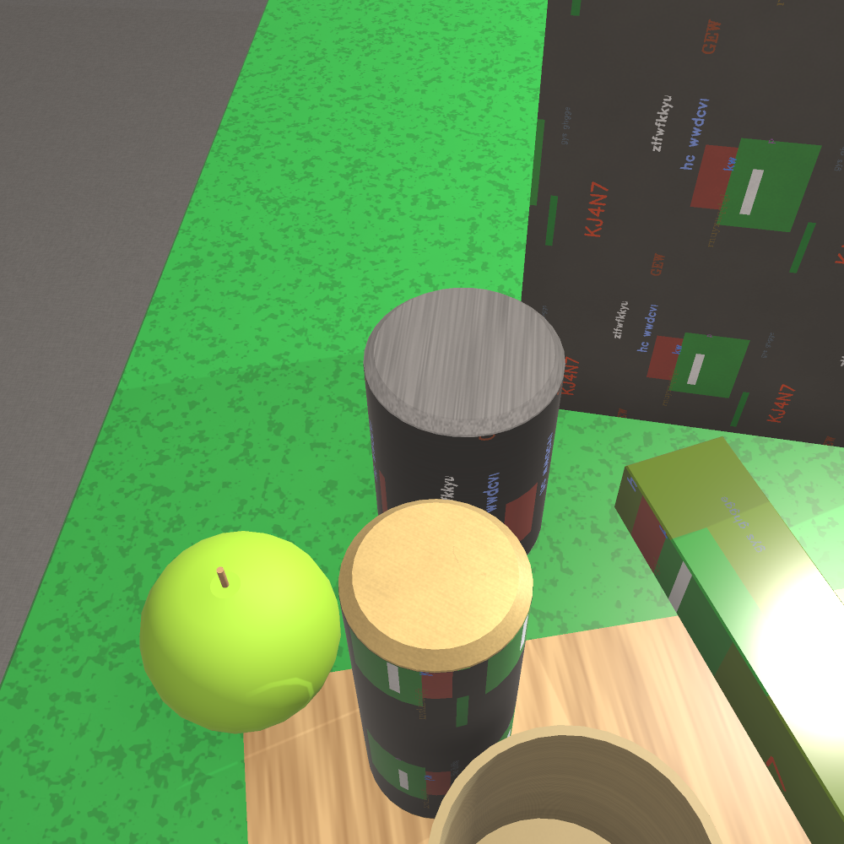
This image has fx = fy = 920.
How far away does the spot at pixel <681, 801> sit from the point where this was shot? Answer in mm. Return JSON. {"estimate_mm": 260}
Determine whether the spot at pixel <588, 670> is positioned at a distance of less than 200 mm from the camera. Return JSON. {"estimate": false}
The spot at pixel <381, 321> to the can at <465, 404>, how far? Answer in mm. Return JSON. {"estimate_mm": 53}
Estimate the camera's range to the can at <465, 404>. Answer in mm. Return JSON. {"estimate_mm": 318}
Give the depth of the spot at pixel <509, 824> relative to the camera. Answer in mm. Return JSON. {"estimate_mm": 330}
